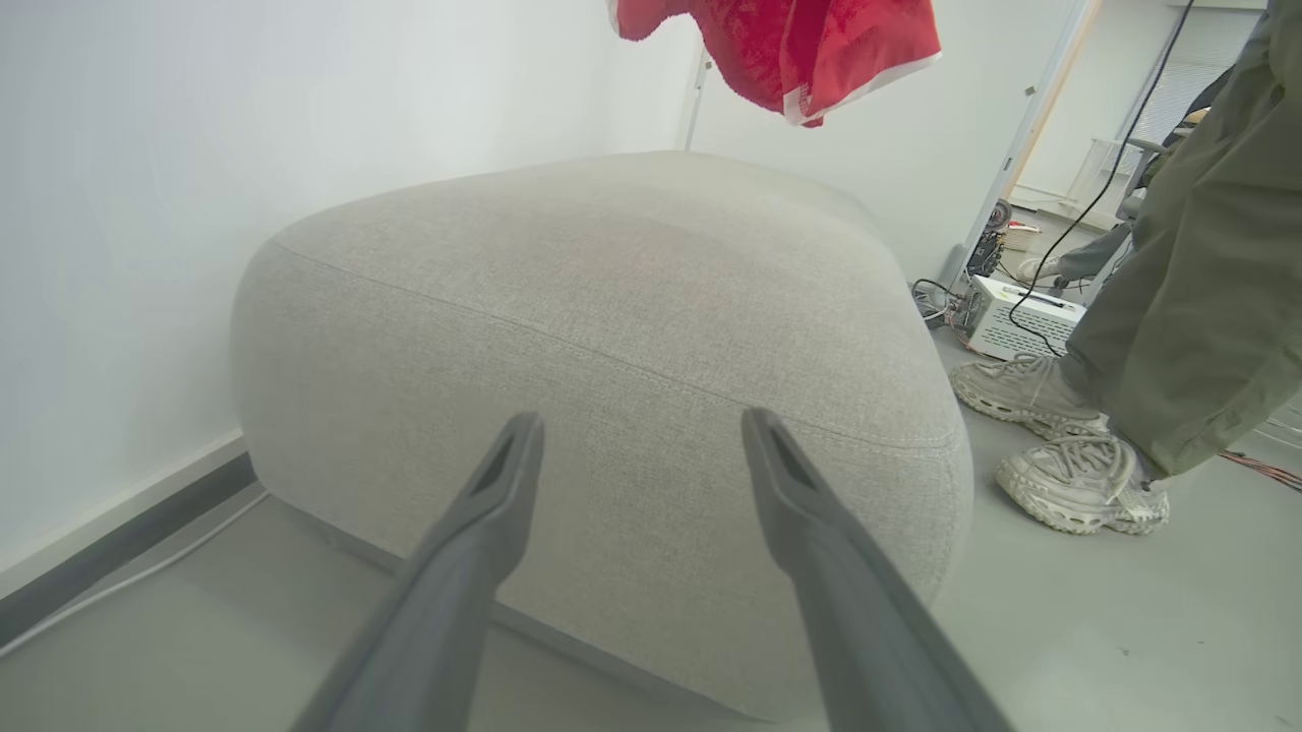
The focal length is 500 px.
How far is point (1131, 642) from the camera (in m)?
0.60
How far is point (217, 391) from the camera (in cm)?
49.9
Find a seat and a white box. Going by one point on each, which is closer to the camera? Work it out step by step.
Seat: pixel (611, 305), depth ≈ 31.4 cm
White box: pixel (1025, 315), depth ≈ 128.8 cm
Compare the depths: 31.4 < 128.8
Closer to the camera: seat
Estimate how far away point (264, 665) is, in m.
0.40
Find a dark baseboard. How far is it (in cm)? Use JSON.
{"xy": [125, 535], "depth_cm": 44.0}
